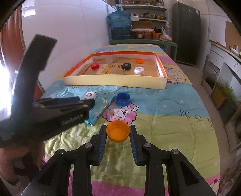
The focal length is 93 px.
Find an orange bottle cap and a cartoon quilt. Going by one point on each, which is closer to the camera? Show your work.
Orange bottle cap: at (118, 132), depth ~ 11.3 cm
Cartoon quilt: at (173, 120), depth ~ 14.5 cm
Comparison: 11.3 < 14.5
Closer to the camera: orange bottle cap
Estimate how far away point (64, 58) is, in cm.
35.9
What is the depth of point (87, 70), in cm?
31.5
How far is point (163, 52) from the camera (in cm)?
45.4
